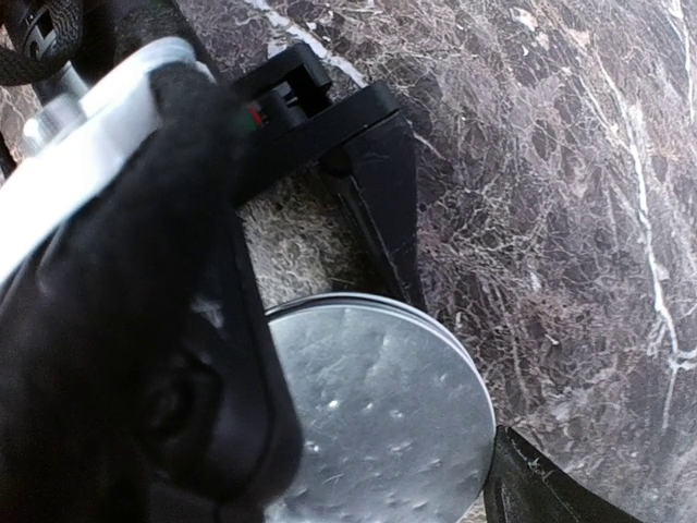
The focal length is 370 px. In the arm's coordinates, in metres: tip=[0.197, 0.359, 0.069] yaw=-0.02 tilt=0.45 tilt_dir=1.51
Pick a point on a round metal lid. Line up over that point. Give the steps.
Round metal lid: pixel (393, 403)
Where the gripper would land: (339, 451)
Gap right in the picture ≈ 0.014 m
Gap up in the picture ≈ 0.017 m
Picture right, in the arm's axes = (cos(yaw), sin(yaw)) = (cos(-0.02), sin(-0.02)) = (1.000, -0.020)
Picture up, in the arm's axes = (-sin(yaw), cos(yaw)) = (0.020, 1.000)
Move = gap right · picture right + gap up · picture up = 0.014 · (1.000, -0.020) + 0.017 · (0.020, 1.000) = (0.014, 0.017) m
Goal = tip + move = (0.197, 0.359) + (0.014, 0.017) = (0.211, 0.376) m
Length of the move = √(0.014² + 0.017²) = 0.022 m
Lined up before the move (within 0.02 m)? 0.022 ≥ 0.02, so no
